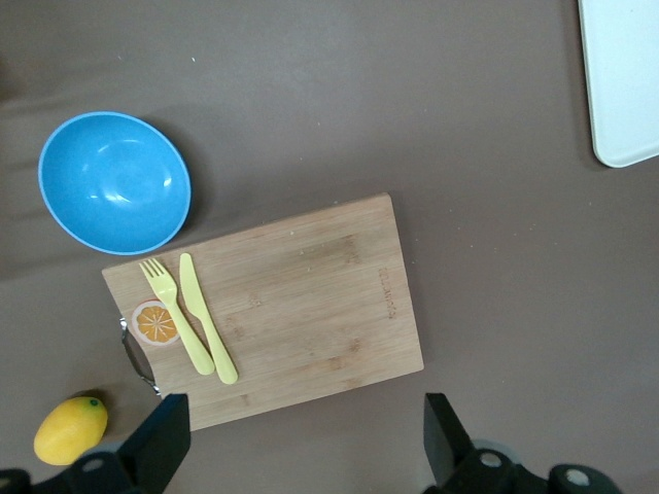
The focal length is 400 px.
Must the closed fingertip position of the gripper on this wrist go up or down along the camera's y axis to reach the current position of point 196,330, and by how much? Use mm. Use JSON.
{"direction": "down", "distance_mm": 30}

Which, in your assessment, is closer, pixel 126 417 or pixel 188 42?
pixel 188 42

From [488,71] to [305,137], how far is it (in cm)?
20.7

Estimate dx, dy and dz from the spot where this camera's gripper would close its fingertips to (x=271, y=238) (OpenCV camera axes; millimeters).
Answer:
(-58, -77, 277)

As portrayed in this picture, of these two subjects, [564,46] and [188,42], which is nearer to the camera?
[188,42]

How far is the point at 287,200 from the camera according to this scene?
17.45 inches

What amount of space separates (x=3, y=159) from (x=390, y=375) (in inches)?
19.41

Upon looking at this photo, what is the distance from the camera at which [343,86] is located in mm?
412

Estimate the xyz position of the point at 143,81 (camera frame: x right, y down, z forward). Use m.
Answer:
(-0.187, -0.168, 0.392)

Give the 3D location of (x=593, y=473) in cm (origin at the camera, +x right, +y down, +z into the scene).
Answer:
(6.2, 5.3, 9.5)

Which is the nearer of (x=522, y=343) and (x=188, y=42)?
(x=188, y=42)

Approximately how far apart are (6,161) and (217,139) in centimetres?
21.3

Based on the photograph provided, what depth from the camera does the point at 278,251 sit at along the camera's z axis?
1.465 ft

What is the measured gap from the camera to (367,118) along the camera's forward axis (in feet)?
1.39

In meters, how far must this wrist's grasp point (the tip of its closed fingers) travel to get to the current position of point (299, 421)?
0.41

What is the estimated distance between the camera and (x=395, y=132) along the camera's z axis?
432mm

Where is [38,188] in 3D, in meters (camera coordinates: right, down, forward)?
(-0.308, -0.066, 0.414)

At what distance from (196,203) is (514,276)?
15.46 inches

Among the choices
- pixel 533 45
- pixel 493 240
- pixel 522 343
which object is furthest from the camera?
pixel 522 343

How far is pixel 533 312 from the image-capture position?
0.52m

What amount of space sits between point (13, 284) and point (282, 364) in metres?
0.32

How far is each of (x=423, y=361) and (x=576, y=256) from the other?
235 mm

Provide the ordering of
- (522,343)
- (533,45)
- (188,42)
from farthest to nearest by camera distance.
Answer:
1. (522,343)
2. (533,45)
3. (188,42)

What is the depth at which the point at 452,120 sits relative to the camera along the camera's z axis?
0.43 meters

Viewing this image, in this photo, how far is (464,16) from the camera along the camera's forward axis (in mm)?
403

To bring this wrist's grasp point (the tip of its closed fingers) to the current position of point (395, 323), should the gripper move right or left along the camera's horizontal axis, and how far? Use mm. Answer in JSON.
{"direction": "right", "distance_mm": 88}

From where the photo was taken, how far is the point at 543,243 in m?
0.49
